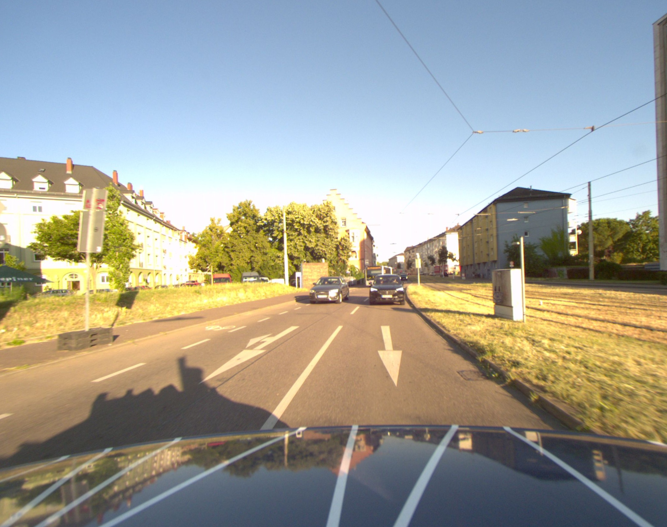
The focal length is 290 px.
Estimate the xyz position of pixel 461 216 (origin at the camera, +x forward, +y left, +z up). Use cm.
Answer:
(1976, -886, 318)

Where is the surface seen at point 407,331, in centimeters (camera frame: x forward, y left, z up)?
(878, -229, -208)

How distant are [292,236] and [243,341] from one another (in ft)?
145

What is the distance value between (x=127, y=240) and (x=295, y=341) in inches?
530

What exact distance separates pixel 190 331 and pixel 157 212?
63183 millimetres

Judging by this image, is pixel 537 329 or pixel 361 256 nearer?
pixel 537 329

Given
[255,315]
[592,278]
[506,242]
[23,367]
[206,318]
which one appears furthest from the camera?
[506,242]

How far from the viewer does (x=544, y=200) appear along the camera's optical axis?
53.6 meters

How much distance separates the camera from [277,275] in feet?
166

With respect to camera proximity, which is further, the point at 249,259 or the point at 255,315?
the point at 249,259

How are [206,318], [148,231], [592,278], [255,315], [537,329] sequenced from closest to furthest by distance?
1. [537,329]
2. [206,318]
3. [255,315]
4. [592,278]
5. [148,231]

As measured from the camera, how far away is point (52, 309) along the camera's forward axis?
964 cm

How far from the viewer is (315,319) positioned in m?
11.5

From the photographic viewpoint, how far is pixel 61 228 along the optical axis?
2375cm

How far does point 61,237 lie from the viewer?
2322 cm

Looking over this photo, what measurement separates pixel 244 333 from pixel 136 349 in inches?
106

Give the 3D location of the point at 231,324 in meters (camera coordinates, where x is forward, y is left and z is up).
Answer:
(10.85, 3.62, -2.23)

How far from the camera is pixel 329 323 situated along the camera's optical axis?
33.7ft

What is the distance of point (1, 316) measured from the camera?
27.5ft

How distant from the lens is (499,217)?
55311 mm

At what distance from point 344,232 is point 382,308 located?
163ft

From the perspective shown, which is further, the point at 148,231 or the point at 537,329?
the point at 148,231

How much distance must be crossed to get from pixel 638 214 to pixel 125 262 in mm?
88120
